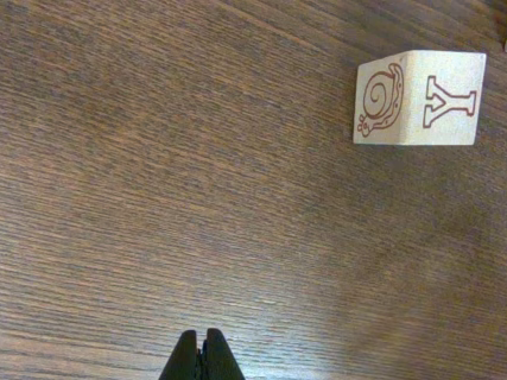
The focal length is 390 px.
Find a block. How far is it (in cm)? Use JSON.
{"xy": [419, 87], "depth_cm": 12.5}
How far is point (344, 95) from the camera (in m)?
0.153
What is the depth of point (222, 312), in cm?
16.1
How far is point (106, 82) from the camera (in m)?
0.135
